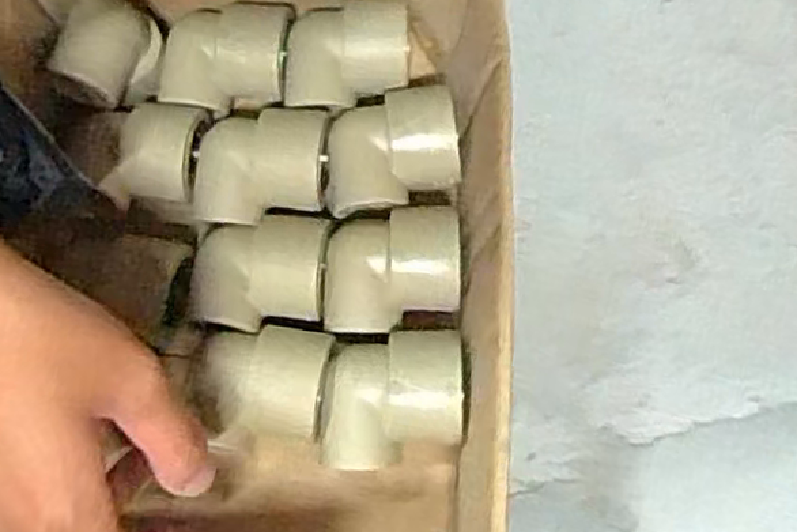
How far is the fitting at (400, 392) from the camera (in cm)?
37.0
